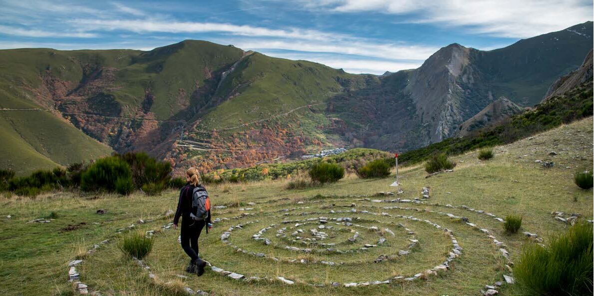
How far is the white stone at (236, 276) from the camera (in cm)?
678.9
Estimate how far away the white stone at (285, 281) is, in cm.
651.6
